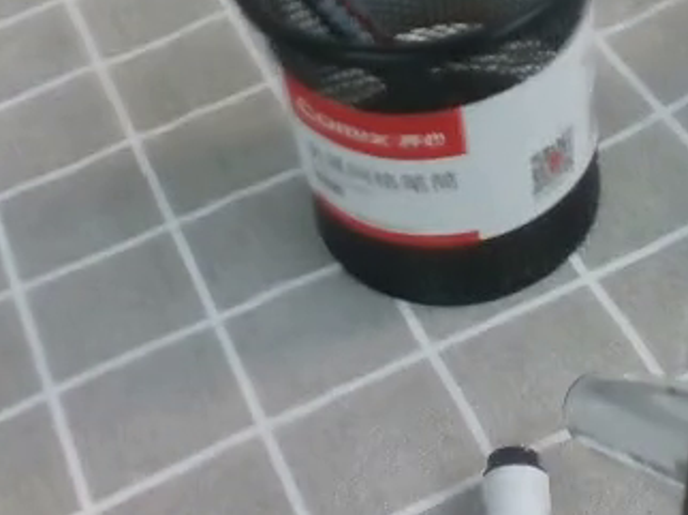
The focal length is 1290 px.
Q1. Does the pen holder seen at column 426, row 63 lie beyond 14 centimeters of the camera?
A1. Yes.

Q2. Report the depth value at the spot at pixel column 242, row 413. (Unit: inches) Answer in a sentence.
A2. In this image, the depth of the spot at pixel column 242, row 413 is roughly 13.7 inches.

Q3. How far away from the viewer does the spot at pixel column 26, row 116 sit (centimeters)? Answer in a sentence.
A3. Seen from the camera, the spot at pixel column 26, row 116 lies at a depth of 43.1 centimeters.

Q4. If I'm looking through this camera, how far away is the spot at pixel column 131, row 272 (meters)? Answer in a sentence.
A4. The distance between the lens and the spot at pixel column 131, row 272 is 0.384 meters.

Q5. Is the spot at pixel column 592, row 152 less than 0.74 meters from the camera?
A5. Yes.

